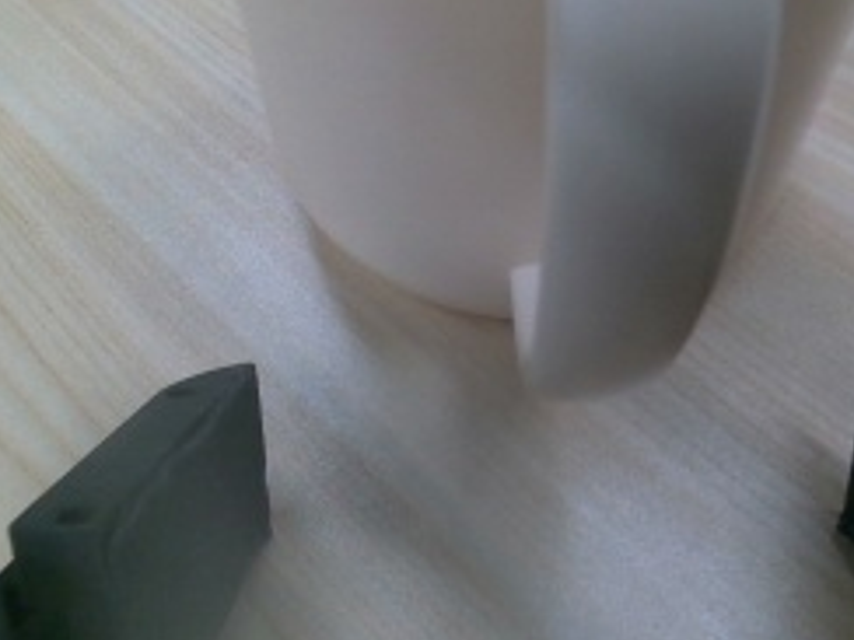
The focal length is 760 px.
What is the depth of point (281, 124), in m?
0.112
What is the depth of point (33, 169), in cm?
13.5
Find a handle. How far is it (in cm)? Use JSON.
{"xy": [666, 8], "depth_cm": 4.2}
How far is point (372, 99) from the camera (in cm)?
8.8
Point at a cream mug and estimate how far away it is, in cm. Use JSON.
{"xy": [491, 169], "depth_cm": 8.8}
